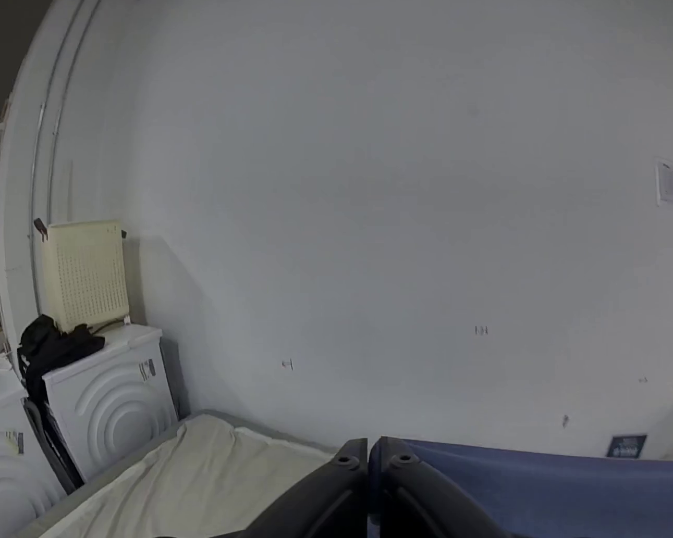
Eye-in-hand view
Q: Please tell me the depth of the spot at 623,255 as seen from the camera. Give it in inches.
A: 22.0 inches
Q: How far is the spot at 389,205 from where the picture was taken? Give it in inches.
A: 33.0 inches
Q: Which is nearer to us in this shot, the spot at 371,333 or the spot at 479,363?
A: the spot at 479,363
